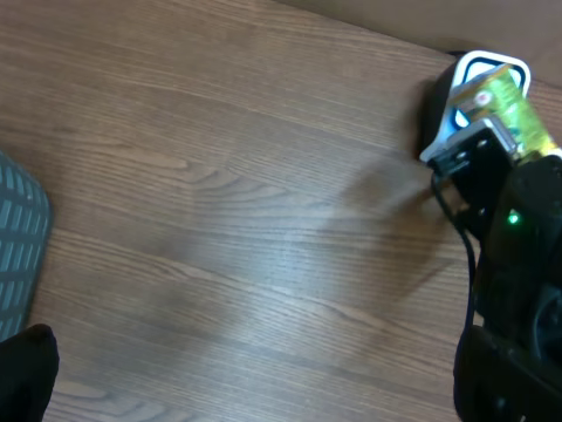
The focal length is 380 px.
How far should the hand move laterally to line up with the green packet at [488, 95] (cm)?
23.4 right

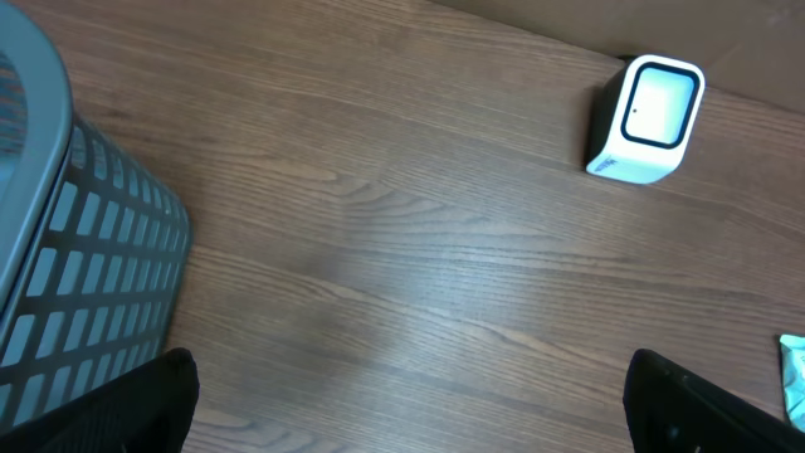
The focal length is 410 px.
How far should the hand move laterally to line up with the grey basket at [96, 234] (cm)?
19.4 left

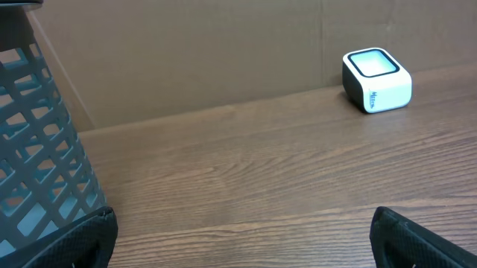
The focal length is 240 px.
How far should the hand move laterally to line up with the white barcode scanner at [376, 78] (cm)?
24.7 right

